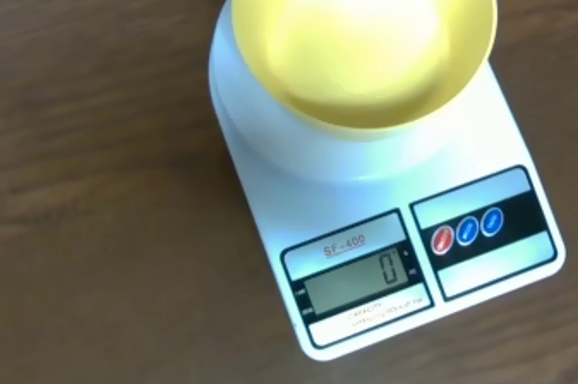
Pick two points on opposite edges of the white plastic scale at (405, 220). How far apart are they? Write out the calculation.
True span: about 15.0 cm
Edge pixels: (246, 193), (502, 96)
Span in the image = sqrt((502 - 246)^2 + (193 - 96)^2) = 274 px
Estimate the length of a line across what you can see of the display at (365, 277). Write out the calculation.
True span: about 5.1 cm
Edge pixels: (311, 297), (402, 264)
Span in the image = sqrt((402 - 311)^2 + (297 - 264)^2) = 97 px
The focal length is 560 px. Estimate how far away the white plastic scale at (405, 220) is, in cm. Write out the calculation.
Depth = focal length * true span / span in the image = 560 * 15.0 / 274 = 30.7 cm
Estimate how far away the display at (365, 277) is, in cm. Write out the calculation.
Depth = focal length * true span / span in the image = 560 * 5.1 / 97 = 29.4 cm
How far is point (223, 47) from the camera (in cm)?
28.9
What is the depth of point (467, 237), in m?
0.297
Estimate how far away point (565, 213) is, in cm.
31.9
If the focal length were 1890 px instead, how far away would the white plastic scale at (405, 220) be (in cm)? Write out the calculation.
Depth = focal length * true span / span in the image = 1890 * 15.0 / 274 = 103.5 cm
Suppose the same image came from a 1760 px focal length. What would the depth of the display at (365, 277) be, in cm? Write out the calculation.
Depth = focal length * true span / span in the image = 1760 * 5.1 / 97 = 92.5 cm
